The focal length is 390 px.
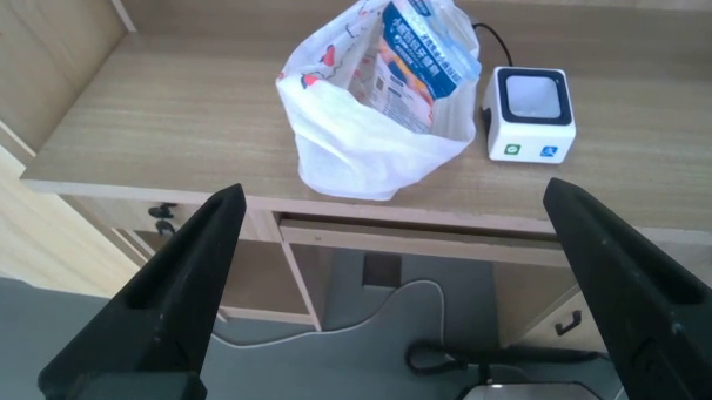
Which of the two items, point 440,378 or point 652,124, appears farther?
point 440,378

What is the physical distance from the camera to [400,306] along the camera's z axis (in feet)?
3.655

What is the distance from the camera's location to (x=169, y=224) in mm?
553

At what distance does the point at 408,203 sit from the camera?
18.66 inches

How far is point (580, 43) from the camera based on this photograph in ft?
2.174

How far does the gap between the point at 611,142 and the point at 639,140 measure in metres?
0.041

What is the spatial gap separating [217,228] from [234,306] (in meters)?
0.980

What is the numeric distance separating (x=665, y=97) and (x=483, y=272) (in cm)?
70.4

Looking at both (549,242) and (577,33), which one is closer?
(549,242)

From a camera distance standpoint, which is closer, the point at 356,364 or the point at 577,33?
the point at 577,33

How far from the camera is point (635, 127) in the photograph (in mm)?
549

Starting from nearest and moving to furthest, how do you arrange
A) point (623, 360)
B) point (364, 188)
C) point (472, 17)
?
1. point (623, 360)
2. point (364, 188)
3. point (472, 17)

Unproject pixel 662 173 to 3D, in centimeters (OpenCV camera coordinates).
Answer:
(39.3, -3.5, 50.3)

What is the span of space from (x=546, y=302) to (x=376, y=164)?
559 millimetres

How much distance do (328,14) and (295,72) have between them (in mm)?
337

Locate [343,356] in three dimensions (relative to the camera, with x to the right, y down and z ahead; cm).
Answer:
(-3.5, 42.4, 104.2)

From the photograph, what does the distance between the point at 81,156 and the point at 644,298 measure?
61.6 centimetres

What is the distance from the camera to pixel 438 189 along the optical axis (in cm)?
48.7

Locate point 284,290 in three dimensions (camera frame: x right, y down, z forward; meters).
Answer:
(-0.190, 0.242, 1.029)

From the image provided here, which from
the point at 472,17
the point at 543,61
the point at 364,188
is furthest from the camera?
the point at 472,17

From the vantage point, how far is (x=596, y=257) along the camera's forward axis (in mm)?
100

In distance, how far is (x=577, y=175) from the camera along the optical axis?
501 millimetres

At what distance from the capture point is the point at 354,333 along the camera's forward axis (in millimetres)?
1074
